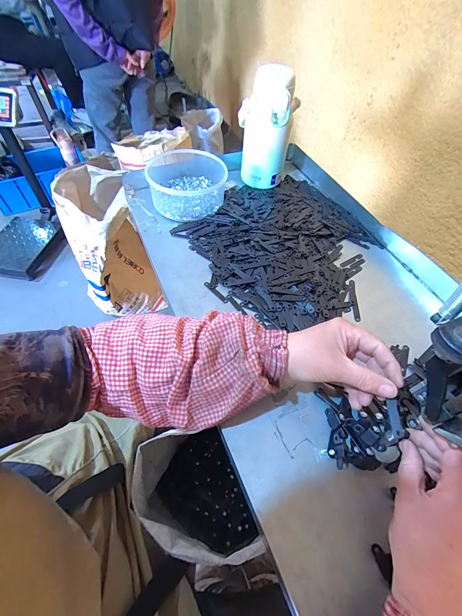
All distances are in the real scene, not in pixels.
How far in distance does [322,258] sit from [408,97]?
1132 mm

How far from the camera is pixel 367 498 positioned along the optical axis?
0.30m

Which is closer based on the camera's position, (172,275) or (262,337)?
(262,337)

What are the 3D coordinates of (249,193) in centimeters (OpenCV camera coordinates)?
(3.8, -24.2, 60.8)

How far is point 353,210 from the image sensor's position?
1.881ft

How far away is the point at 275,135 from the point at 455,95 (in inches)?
35.98

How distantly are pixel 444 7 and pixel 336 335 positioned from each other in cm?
134.0

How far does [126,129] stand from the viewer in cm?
233.3

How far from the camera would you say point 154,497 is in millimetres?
647

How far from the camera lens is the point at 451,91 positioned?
0.99 meters

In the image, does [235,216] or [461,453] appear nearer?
[461,453]

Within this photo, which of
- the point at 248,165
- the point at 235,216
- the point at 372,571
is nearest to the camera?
the point at 372,571

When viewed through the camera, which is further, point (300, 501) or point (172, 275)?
point (172, 275)

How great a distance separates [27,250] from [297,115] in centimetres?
171.1

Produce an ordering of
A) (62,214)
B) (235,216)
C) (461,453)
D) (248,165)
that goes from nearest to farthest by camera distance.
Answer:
(461,453)
(235,216)
(248,165)
(62,214)

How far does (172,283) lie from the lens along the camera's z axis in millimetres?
458

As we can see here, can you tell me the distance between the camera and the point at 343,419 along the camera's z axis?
0.33 meters

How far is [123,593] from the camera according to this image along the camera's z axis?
345 millimetres

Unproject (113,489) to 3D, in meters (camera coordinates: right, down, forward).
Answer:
(-0.175, 0.269, 0.429)

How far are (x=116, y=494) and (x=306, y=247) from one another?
492 millimetres

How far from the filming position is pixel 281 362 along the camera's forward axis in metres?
0.29

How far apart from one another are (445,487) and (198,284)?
36.3 centimetres

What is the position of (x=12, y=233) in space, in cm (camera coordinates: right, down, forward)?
(-119.8, -41.1, 158.0)
